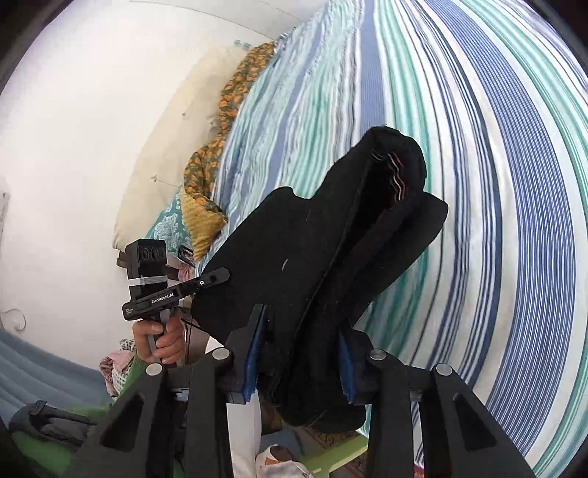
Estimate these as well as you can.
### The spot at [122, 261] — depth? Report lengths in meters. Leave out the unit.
1.003

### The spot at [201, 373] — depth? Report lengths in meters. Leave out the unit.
0.061

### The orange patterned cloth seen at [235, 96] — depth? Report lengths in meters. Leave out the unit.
1.012

